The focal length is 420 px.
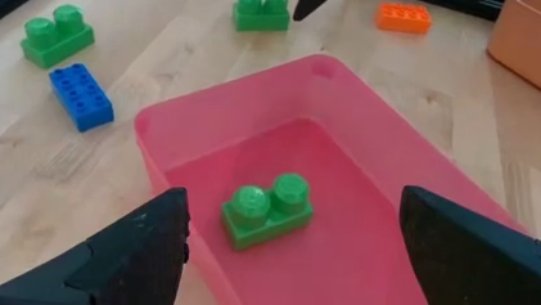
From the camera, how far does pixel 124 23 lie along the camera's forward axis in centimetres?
45.6

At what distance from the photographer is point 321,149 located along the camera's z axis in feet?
1.240

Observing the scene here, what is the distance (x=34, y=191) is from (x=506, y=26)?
1.705 feet

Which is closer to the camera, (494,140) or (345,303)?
(345,303)

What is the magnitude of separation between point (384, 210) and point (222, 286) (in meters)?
0.168

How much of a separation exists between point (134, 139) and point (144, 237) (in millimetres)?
291

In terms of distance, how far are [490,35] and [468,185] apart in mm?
360

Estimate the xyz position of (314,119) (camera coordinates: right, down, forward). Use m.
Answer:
(0.041, -0.032, 0.398)

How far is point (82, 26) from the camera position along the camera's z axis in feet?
1.328

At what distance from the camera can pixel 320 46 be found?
0.486 m

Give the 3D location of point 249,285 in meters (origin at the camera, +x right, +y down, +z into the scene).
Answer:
(-0.014, 0.090, 0.285)

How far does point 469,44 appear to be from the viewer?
0.542 metres

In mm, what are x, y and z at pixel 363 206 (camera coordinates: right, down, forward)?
(75, 44, 344)

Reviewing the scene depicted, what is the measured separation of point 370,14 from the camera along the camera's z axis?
554 mm

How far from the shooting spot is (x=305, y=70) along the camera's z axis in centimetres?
36.3

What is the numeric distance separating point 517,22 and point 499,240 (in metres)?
0.495

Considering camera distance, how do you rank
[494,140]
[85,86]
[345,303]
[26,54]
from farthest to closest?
[494,140]
[26,54]
[85,86]
[345,303]

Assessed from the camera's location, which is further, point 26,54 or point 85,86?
point 26,54

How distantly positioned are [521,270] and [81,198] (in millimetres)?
301

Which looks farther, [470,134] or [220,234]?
[470,134]

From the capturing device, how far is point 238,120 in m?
0.352

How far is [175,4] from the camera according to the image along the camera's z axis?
0.498m

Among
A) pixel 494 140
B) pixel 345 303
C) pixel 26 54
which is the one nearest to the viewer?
pixel 345 303
